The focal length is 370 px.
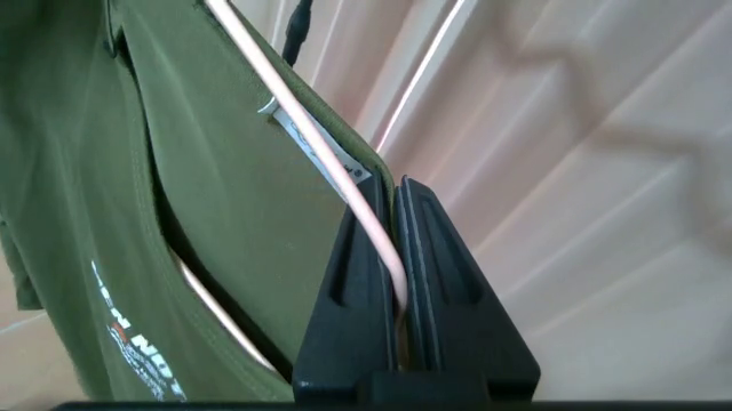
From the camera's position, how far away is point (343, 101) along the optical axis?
734 mm
